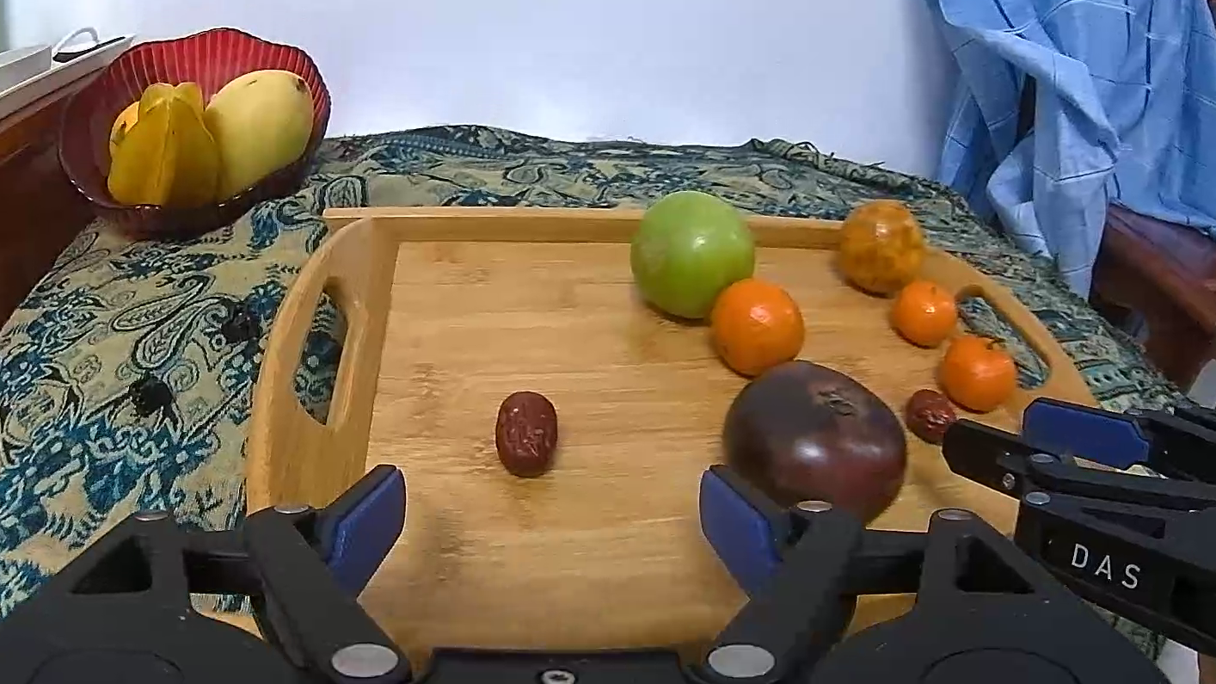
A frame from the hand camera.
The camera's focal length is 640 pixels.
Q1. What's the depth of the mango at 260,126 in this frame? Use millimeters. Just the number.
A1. 386

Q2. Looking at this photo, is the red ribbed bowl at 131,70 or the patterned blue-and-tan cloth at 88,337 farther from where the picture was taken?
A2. red ribbed bowl

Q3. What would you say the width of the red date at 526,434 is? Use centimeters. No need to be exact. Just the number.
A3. 2

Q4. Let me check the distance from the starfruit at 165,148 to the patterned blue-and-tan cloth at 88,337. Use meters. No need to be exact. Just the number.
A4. 0.13

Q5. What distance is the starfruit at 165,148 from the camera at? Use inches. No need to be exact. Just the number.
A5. 13

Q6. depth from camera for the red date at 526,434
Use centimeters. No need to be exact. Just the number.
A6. 22

